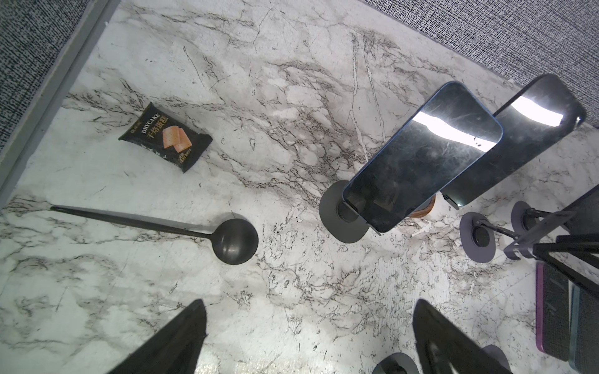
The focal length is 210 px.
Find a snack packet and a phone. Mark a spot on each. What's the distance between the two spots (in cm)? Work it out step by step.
Snack packet: pixel (157, 131), depth ≈ 23.0 cm
Phone: pixel (452, 131), depth ≈ 18.7 cm
Gap in the image plane ≈ 29.5 cm
Depth gap = 23.0 - 18.7 = 4.3 cm
Total distance = √(gap in the image plane² + depth gap²) = √(29.5² + 4.3²) = 29.8 cm
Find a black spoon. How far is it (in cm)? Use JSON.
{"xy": [234, 238], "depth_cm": 23.1}
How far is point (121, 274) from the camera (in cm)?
21.1
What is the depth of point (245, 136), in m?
0.28
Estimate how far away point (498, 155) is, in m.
0.24
